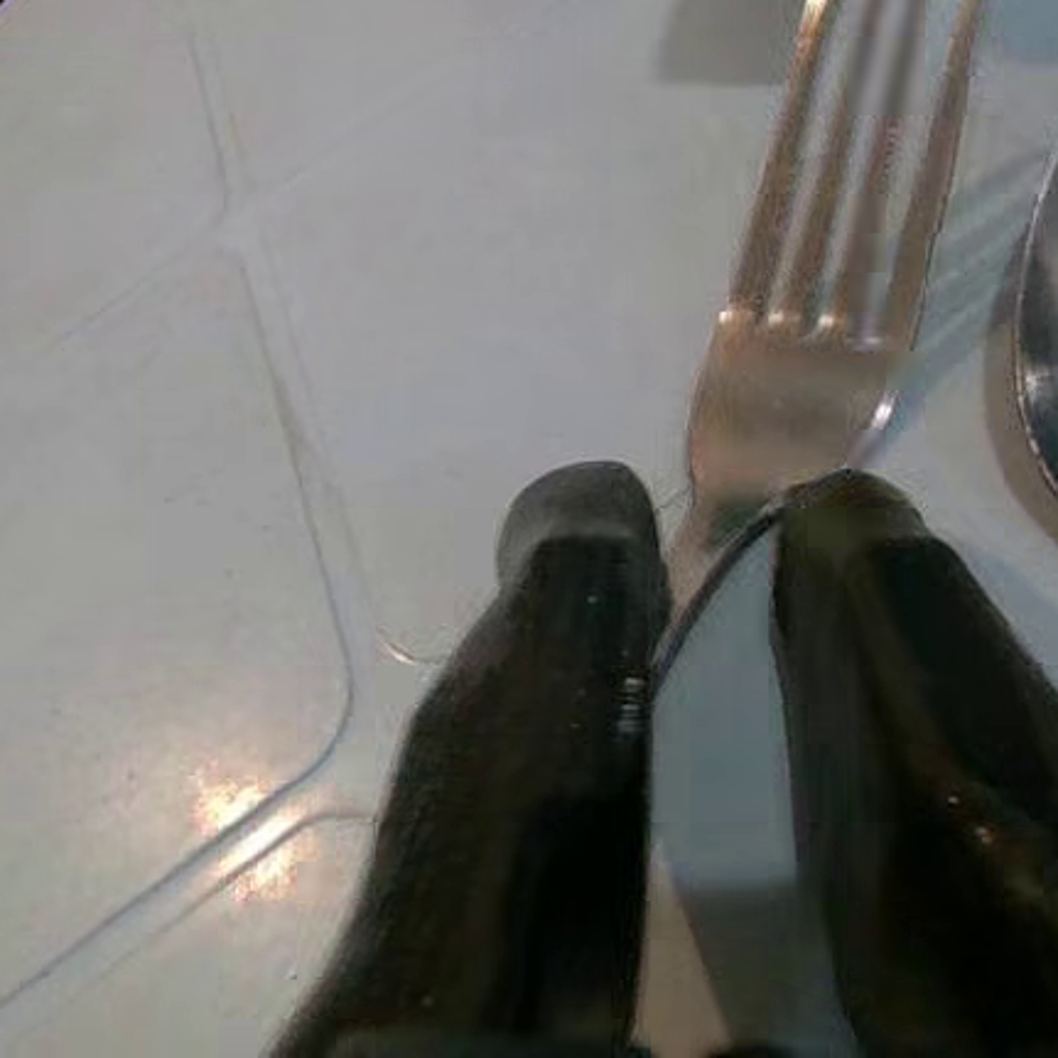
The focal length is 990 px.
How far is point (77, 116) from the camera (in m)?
0.218
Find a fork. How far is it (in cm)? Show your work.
Location: (799, 381)
Edge pixels: (738, 272), (915, 322)
Size in pixels = √((915 - 738)² + (322 - 272)²) = 184 px
Real size ≈ 2.3 cm
Distance = focal length × real size / size in pixels = 990 × 2.3 / 184 = 12.4 cm
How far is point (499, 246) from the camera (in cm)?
15.0
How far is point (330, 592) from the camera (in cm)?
12.3
